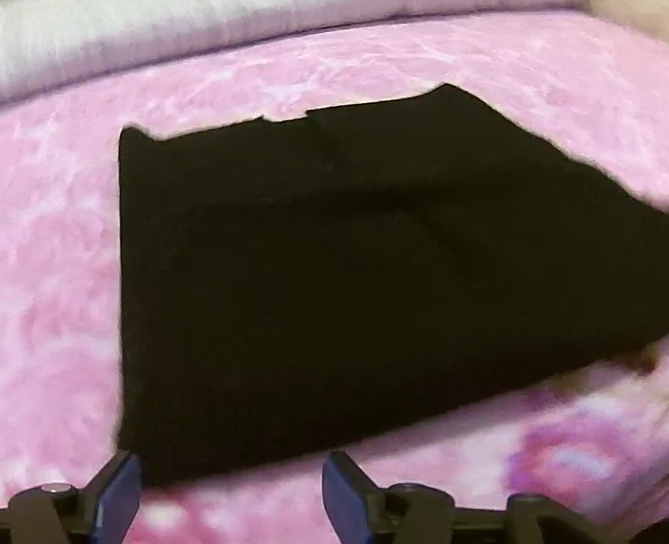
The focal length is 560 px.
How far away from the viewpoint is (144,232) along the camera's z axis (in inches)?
15.88

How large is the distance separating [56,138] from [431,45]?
63.9cm

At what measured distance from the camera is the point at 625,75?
2.720 ft

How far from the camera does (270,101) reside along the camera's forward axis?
0.71 meters

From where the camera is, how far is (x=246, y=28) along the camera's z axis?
0.95 metres

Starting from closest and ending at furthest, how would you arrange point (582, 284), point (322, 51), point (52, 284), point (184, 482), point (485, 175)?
point (184, 482), point (582, 284), point (52, 284), point (485, 175), point (322, 51)

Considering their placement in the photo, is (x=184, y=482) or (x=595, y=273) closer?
(x=184, y=482)

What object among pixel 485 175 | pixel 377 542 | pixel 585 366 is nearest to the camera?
pixel 377 542

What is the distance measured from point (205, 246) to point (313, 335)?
0.12 meters

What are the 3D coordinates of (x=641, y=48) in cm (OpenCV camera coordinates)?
(67.4, -48.3, 99.2)

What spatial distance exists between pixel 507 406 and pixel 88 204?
41.4 centimetres

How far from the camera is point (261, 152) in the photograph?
0.53 m

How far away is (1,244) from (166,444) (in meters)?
0.33

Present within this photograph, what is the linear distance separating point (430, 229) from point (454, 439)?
0.534 feet

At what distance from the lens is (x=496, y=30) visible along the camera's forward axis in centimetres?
103.5

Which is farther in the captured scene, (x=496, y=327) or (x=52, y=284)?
(x=52, y=284)

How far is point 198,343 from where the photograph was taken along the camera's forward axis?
11.61 inches

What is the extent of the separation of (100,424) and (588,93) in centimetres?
76.9

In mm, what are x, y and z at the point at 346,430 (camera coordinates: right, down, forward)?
(7, 72, 250)

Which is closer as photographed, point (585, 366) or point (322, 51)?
point (585, 366)

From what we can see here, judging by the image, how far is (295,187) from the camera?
44.8cm

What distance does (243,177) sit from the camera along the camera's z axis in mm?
476

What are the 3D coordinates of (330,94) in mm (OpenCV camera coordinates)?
(0, -237, 719)
